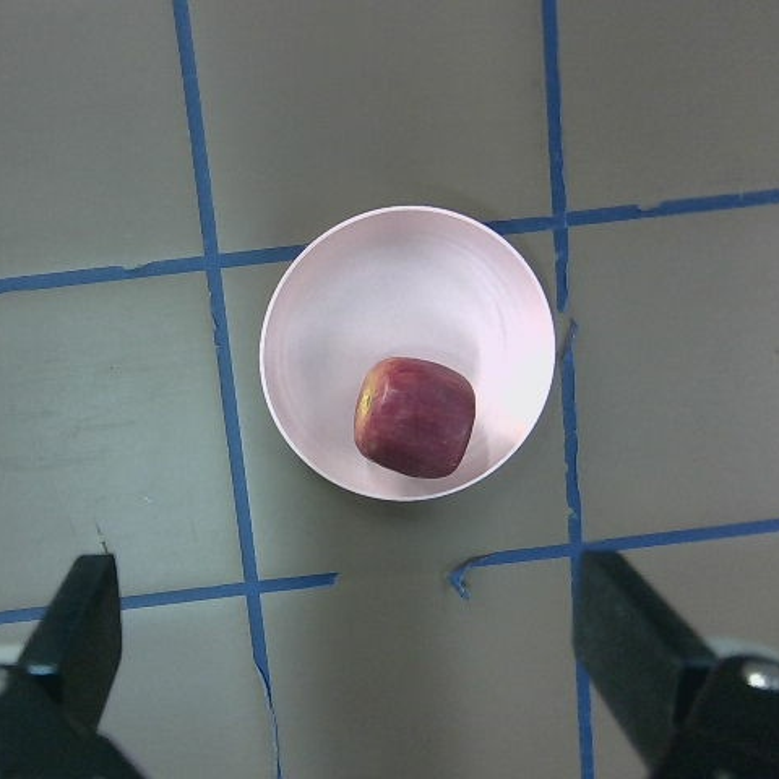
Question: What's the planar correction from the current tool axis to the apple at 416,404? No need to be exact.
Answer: Right 6 cm; down 3 cm.

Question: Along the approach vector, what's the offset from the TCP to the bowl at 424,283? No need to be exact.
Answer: 37 cm.

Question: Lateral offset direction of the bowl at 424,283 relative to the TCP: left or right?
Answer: Right.

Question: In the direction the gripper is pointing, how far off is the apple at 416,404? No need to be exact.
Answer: 30 cm.

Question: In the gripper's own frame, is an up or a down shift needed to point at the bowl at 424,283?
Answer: Up.

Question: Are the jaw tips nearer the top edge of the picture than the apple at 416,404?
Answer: No.

